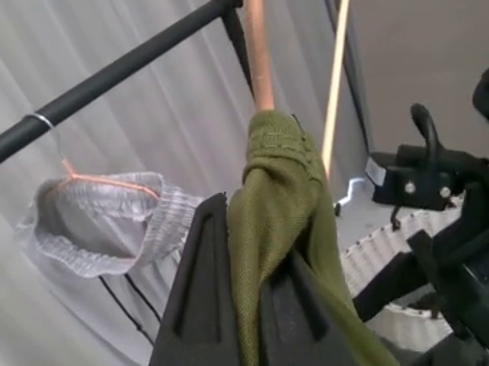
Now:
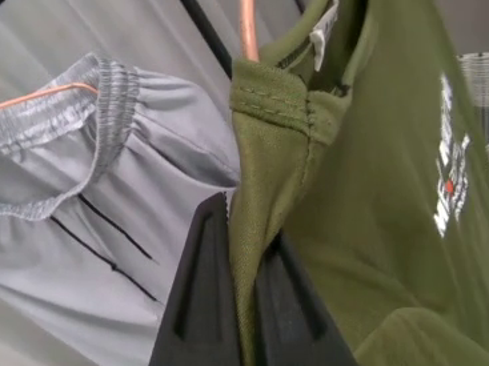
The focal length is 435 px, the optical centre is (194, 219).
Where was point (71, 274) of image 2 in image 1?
[101, 330]
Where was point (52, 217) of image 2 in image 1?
[99, 277]
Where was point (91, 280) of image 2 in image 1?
[118, 339]
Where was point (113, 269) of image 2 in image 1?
[138, 329]
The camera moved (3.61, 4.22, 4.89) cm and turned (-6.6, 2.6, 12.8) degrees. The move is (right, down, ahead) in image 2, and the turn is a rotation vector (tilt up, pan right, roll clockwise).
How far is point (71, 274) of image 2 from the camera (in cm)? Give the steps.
In image 1: (101, 330)
Lens distortion: small
Without the rotation = (101, 330) rotated by (6.6, -2.6, -12.8) degrees = (104, 299)
Shift in x = 104 - 71 = 33 px
Pixels from centre = 104 - 194 = -90 px
Depth = (focal length * move right - pixels from centre * move ahead) / shift = (435 * 3.61 - (-90) * 4.89) / 33 = (1570.35 - (-440.1)) / 33 = 2010.45 / 33 = 60.9 cm
